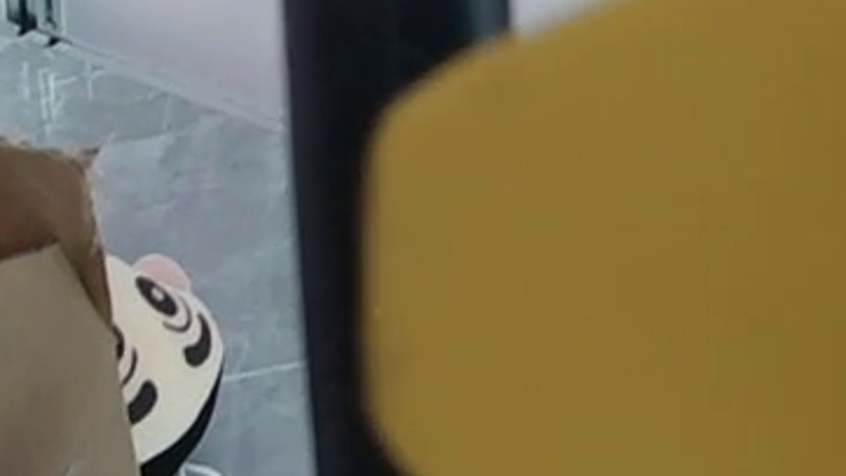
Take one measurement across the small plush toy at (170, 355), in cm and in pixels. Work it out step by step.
Physical span ≈ 8.5 cm
Edge pixels: (158, 257), (184, 462)
Span in the image = √((184 - 158)² + (462 - 257)²) = 207 px
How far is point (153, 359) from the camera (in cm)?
35.7
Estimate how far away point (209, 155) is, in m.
0.569
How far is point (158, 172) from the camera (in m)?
0.553
